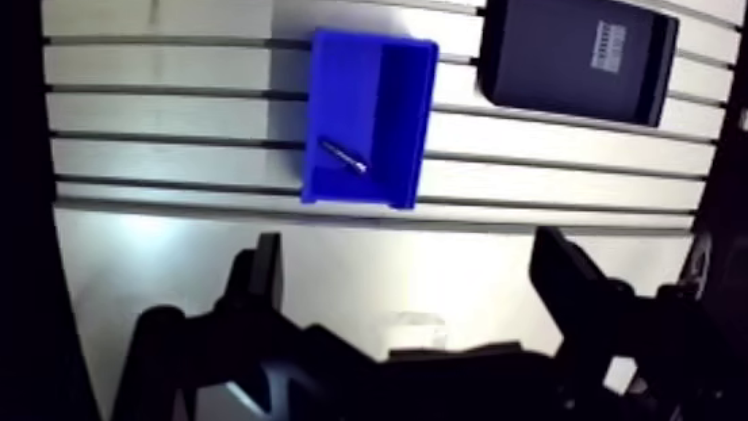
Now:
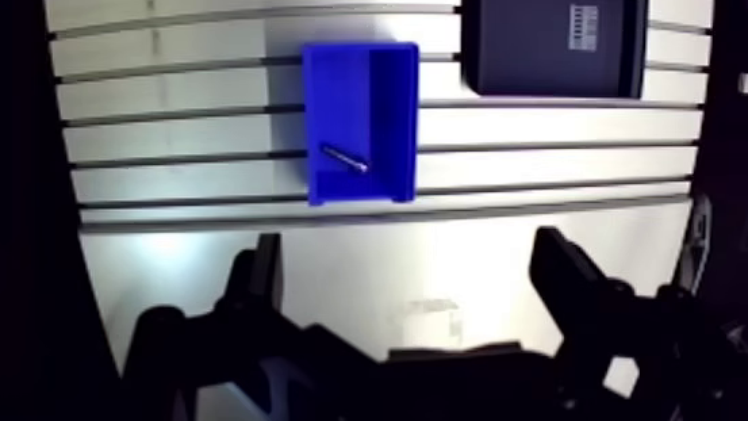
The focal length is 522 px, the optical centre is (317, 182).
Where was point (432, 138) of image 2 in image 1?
[438, 144]
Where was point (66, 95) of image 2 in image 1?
[54, 57]
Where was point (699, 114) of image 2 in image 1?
[712, 149]
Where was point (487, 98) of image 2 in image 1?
[501, 108]
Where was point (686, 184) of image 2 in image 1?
[689, 219]
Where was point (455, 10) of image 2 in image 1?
[478, 12]
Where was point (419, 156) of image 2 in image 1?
[425, 162]
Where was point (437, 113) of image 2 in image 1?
[446, 118]
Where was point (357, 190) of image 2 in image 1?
[354, 191]
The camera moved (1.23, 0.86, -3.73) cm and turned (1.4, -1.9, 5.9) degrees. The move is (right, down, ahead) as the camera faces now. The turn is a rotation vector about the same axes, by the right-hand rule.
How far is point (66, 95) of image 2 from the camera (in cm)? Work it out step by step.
Same point in image 1: (54, 57)
Lens distortion: too large to triangulate
Estimated depth ≈ 51.6 cm
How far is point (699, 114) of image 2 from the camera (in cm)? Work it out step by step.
Same point in image 1: (712, 149)
Lens distortion: too large to triangulate
Estimated depth ≈ 54.3 cm
